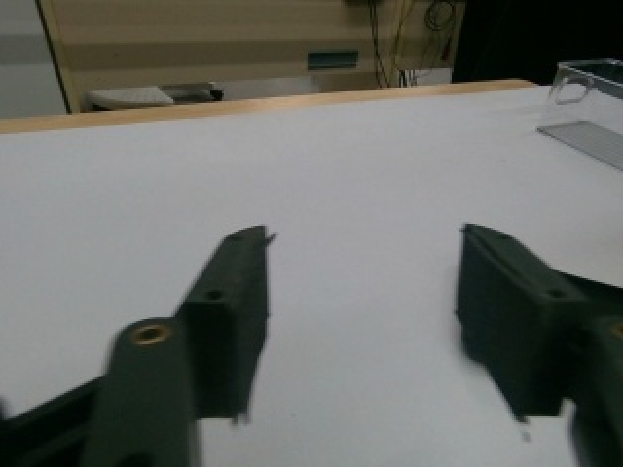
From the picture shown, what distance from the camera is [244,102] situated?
543 millimetres

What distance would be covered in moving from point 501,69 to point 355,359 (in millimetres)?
1554

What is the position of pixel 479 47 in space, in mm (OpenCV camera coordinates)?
(587, -648, 1451)

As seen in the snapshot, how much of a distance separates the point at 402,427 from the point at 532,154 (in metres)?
0.343

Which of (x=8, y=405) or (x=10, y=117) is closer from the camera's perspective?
(x=8, y=405)

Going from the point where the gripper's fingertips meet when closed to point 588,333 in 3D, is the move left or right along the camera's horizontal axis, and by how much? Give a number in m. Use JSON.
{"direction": "right", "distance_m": 0.032}

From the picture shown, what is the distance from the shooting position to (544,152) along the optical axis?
0.425 m

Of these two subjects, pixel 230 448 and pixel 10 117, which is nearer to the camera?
pixel 230 448

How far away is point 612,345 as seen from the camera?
6.0cm

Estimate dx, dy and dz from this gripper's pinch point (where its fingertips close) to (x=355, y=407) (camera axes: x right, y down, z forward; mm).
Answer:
(7, 68, 70)

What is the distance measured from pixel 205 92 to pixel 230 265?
219.8 cm

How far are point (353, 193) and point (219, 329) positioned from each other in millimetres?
270

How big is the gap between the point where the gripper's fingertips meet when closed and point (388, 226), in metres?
0.189

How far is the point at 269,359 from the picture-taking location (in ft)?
0.660

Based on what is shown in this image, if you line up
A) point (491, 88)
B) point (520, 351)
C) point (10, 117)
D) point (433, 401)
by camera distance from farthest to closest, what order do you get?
1. point (10, 117)
2. point (491, 88)
3. point (433, 401)
4. point (520, 351)

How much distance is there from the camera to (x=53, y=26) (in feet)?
3.892

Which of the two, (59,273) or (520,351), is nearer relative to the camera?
(520,351)

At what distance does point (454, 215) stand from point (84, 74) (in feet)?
4.407

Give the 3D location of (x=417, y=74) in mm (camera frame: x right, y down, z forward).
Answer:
(450, -673, 1778)

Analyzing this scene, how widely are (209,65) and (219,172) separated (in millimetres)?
1222

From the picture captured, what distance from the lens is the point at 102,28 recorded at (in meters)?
1.235

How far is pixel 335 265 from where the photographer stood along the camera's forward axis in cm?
26.0

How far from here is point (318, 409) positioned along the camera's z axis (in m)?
0.181

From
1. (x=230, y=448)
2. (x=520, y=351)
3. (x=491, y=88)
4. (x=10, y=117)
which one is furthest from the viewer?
(x=10, y=117)

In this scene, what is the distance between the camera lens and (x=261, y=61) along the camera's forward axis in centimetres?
148.7

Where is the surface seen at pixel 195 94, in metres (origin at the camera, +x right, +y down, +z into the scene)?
(-0.568, -0.684, 2.088)

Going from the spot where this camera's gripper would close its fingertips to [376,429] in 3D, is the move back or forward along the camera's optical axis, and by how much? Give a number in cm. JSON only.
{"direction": "forward", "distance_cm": 6.2}
